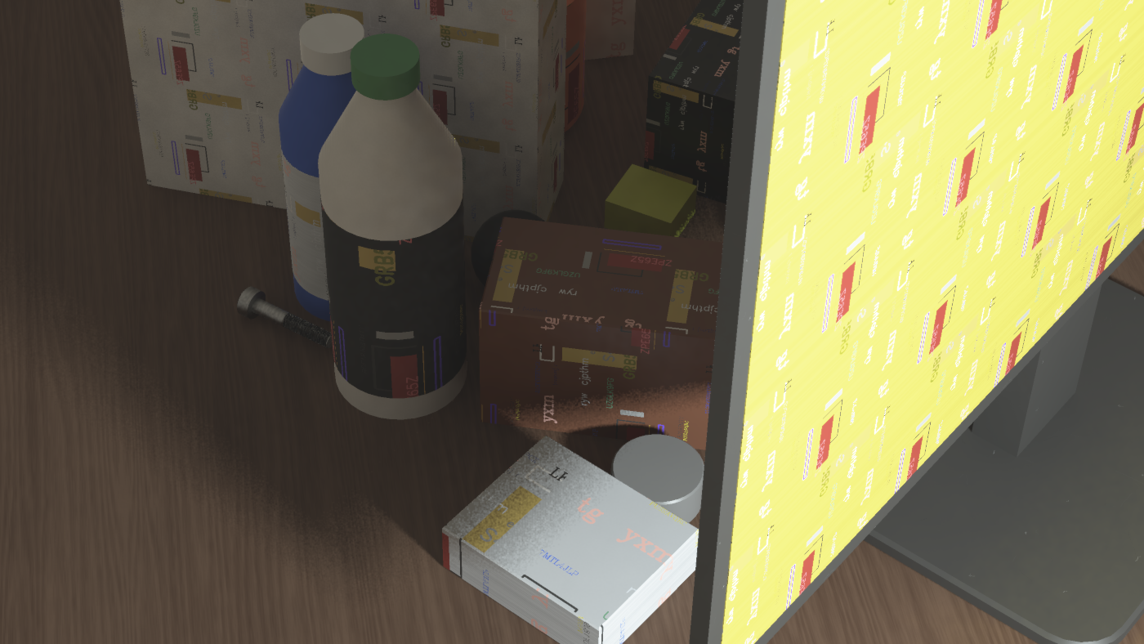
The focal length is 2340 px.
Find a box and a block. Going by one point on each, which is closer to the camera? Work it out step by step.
Box: at (599, 331), depth ≈ 107.6 cm
Block: at (650, 203), depth ≈ 121.8 cm
Comparison: 107.6 < 121.8
Closer to the camera: box
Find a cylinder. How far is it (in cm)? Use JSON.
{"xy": [663, 472], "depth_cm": 108.4}
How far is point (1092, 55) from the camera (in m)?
0.891
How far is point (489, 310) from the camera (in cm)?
107.9
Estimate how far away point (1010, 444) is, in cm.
110.7
